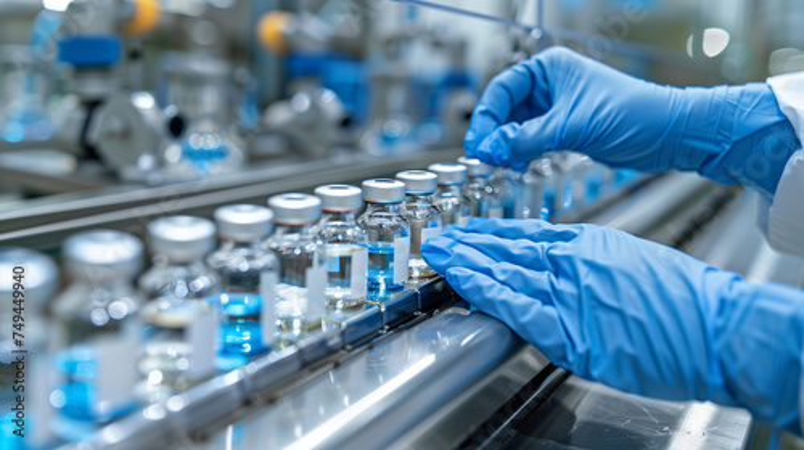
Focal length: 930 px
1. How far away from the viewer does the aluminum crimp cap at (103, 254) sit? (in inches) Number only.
10.2
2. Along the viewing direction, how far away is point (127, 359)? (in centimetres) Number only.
25.9
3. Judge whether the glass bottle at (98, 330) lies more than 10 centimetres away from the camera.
yes
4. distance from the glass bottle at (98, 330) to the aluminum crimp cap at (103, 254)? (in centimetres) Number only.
2.2
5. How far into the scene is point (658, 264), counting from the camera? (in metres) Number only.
0.331
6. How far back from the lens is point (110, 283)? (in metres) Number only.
0.263
